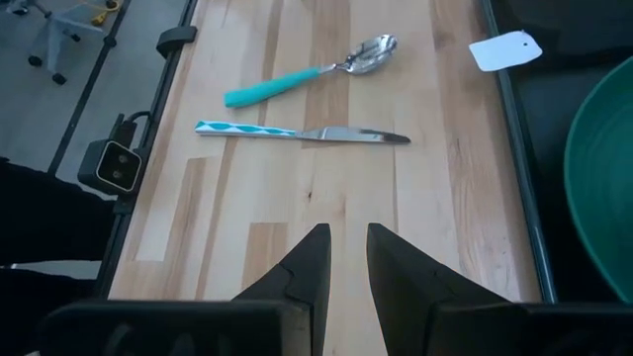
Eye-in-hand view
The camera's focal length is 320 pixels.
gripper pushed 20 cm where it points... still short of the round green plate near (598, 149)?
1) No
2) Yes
1
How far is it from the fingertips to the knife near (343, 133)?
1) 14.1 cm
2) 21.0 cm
2
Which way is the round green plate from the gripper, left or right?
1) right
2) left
1
